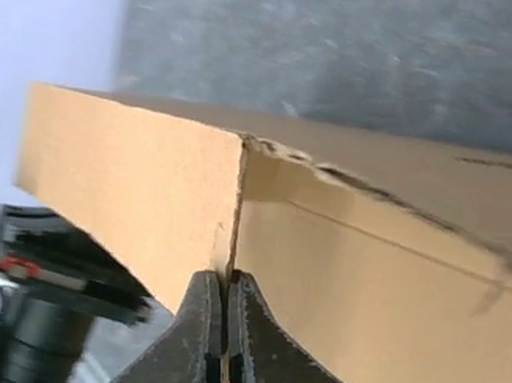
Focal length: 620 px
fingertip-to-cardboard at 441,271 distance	0.205 m
